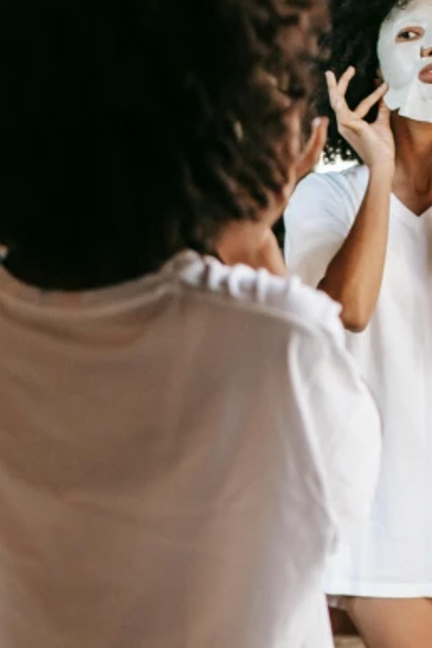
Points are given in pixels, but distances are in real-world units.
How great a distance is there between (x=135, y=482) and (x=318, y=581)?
0.52ft

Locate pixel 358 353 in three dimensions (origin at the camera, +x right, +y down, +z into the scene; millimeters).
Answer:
(173, 36, 1514)

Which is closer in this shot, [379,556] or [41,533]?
[41,533]

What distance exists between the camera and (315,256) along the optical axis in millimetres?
1539

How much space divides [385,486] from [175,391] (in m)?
0.67

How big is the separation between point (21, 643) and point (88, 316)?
0.29 meters

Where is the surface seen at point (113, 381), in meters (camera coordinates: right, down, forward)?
(-0.08, 0.04, 0.92)

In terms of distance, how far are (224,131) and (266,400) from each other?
0.19m

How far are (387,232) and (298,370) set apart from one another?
665 mm

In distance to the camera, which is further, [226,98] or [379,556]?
[379,556]

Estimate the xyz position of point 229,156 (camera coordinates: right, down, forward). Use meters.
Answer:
(0.01, -0.12, 0.92)

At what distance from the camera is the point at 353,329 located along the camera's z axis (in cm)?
151

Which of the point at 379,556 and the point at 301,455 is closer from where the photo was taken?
the point at 301,455

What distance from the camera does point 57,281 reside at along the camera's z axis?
949 mm

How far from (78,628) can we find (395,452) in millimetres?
633

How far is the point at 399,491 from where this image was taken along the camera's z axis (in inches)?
59.4

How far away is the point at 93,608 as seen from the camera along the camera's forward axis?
96 cm

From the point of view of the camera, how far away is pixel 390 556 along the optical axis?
1.51 m

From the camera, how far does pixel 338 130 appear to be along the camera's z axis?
5.03ft

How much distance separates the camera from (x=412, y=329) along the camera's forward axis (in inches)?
59.8

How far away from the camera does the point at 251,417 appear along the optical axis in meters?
0.90
